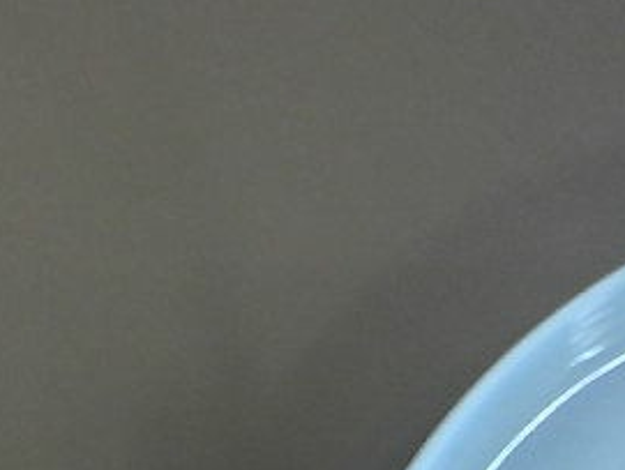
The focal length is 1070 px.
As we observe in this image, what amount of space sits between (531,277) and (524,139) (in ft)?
0.072

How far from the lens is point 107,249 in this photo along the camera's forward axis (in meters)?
0.165

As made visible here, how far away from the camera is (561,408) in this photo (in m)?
0.163

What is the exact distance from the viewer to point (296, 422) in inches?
6.53

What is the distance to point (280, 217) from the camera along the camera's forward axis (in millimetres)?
168

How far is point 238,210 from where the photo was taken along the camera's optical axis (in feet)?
0.550

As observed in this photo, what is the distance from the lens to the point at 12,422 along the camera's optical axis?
0.161 metres

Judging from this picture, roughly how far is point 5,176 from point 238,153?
37 millimetres

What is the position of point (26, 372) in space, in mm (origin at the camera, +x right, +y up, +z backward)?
(-44, -21, -162)

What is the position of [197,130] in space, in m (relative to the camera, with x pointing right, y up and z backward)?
(-0.018, 0.017, -0.168)

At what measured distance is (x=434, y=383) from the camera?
0.554 feet

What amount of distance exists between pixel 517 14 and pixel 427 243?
39 mm

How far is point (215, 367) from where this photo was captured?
0.165 metres

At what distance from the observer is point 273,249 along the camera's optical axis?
0.168 m

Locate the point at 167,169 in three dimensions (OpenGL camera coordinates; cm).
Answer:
(-2.3, 1.0, -16.7)

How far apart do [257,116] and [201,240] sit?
2.2 centimetres

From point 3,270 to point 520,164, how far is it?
83 millimetres
